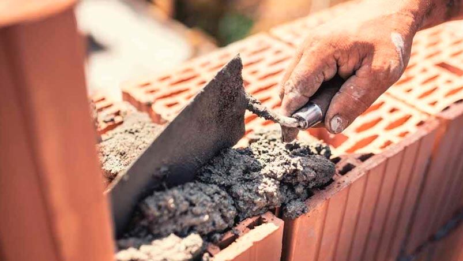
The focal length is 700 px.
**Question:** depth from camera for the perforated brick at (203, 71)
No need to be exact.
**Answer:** 0.88 metres

